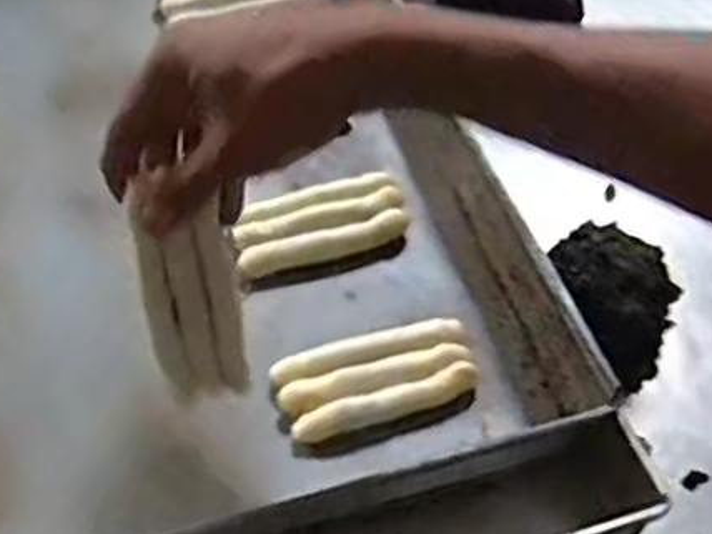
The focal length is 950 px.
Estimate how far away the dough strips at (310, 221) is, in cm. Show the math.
Opposite edges: (232, 247), (405, 206)
Physical size ≈ 10.9 cm
Size in the image = √((405 − 232)² + (247 − 206)²) = 178 px
Distance = focal length × physical size ÷ size in the image = 950 × 10.9 ÷ 178 = 58.2 cm
